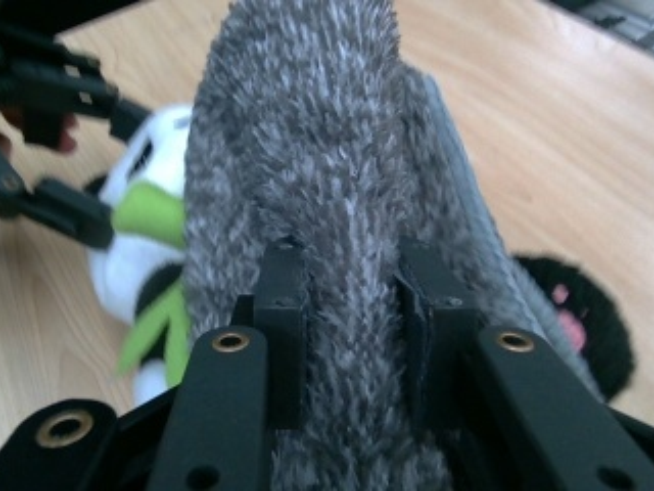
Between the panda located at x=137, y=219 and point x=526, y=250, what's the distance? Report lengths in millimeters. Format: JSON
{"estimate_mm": 222}
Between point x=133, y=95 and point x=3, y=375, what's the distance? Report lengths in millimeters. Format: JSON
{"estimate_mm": 233}
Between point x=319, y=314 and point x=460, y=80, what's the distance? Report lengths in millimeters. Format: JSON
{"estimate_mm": 320}
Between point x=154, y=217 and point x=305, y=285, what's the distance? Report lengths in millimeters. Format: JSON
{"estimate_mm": 62}
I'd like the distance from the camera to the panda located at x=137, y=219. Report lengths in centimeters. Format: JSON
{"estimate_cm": 12.6}
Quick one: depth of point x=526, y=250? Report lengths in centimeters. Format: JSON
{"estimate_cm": 26.6}
